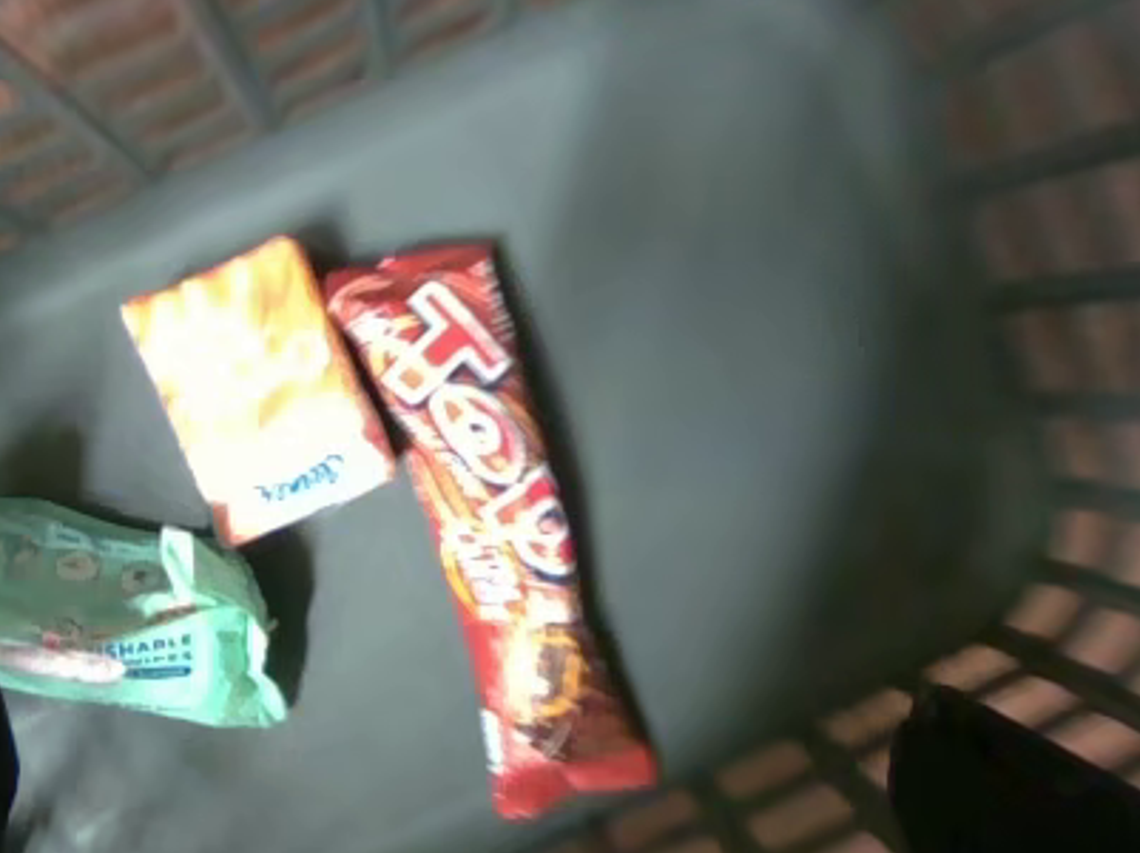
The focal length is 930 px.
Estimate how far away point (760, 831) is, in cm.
25.9
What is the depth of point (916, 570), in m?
0.29
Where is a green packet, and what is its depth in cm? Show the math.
Position in the image: (52, 604)
Opposite edges: (53, 694), (90, 519)
Apparent span = sqrt((90 - 53)^2 + (694 - 519)^2) = 179 px
Actual span: about 5.0 cm
Distance = focal length * actual span / apparent span = 930 * 5.0 / 179 = 26.0 cm
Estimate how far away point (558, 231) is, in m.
0.28
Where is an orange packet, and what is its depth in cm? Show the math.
Position in the image: (280, 433)
Opposite edges: (207, 272), (314, 510)
Apparent span = sqrt((314 - 207)^2 + (510 - 272)^2) = 261 px
Actual span: about 7.2 cm
Distance = focal length * actual span / apparent span = 930 * 7.2 / 261 = 25.7 cm
